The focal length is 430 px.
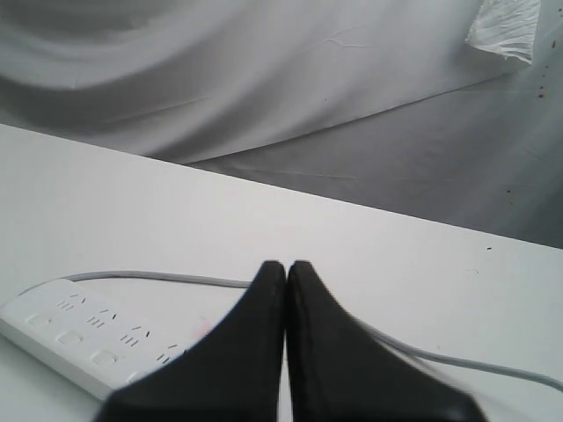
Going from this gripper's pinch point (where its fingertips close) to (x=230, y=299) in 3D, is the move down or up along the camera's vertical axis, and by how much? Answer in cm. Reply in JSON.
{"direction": "down", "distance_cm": 8.3}

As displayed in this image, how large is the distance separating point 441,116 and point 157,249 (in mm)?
843

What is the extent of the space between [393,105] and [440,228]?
56.0cm

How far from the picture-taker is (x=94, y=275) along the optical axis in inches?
19.52

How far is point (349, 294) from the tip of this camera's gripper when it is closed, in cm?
38.9

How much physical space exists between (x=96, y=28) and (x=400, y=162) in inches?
39.73

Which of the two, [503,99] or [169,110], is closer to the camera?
[503,99]

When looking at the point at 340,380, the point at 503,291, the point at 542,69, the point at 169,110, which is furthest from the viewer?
the point at 169,110

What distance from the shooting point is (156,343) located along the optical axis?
0.363 meters

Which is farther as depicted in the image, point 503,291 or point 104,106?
point 104,106

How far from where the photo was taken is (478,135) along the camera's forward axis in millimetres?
1110

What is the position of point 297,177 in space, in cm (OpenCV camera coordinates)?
(5.2, -4.7, 131.5)

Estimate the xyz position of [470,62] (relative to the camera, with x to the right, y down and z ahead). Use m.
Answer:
(0.456, -0.312, 1.051)

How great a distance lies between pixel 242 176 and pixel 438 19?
70.1cm

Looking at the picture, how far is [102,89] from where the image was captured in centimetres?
139.5

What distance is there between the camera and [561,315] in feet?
1.583

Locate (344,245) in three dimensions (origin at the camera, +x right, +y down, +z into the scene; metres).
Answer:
(0.088, 0.073, 0.597)

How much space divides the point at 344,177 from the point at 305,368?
1.215 metres

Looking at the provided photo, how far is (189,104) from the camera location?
1.324 metres

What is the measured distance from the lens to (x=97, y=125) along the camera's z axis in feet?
4.766

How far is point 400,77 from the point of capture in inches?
43.81

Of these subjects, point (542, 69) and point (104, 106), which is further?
point (104, 106)

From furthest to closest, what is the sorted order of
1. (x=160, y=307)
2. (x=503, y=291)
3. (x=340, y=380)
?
(x=503, y=291), (x=160, y=307), (x=340, y=380)

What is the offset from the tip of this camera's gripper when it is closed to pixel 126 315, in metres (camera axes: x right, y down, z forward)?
(-0.141, 0.078, 0.275)

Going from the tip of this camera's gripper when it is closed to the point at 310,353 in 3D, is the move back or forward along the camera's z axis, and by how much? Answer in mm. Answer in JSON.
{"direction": "back", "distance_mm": 49}

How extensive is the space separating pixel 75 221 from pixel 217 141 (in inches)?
30.16

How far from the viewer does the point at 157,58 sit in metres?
1.296
